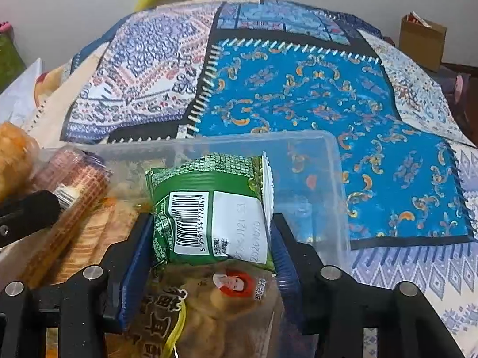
(1) Toward which side of the frame must the small green packet be moved to get to the cardboard box at (420, 42)? Say left or right.
Solution: Right.
(2) With the cardboard box at (420, 42) as the destination, does the small green packet travel closer to the camera or farther from the camera?
Solution: Farther.
(3) Compared with 10 cm, is the small green packet narrower? (Y/N)
Solution: Y.
(4) The small green packet remains still. In the picture, must the cardboard box at (420, 42) travel down or up to get to it?
Solution: Down.
